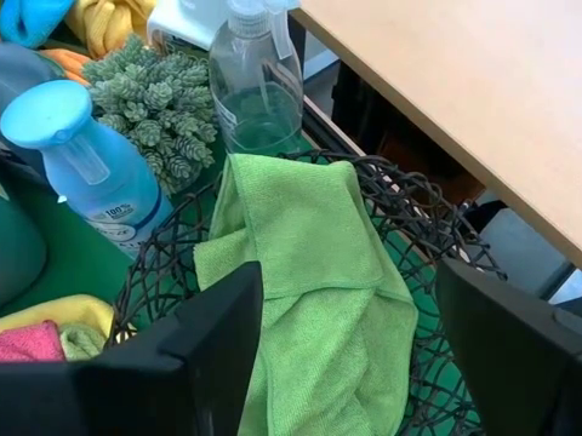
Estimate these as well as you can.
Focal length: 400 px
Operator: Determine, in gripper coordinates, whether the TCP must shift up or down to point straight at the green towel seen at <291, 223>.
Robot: down
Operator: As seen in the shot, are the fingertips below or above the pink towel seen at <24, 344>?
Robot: above
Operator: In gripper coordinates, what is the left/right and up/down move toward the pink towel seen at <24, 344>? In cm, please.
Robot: left 24.6 centimeters, then down 15.5 centimeters
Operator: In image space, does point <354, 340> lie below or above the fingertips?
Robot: below
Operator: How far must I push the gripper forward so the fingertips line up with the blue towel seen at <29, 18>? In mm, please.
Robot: around 329 millimeters
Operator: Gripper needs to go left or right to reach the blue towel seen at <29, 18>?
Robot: left
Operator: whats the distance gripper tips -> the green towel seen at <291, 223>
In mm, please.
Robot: around 223 millimeters
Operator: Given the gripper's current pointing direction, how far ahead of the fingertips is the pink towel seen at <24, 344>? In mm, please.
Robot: around 167 millimeters
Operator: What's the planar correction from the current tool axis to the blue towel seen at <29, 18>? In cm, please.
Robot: left 28.6 centimeters, then up 10.3 centimeters
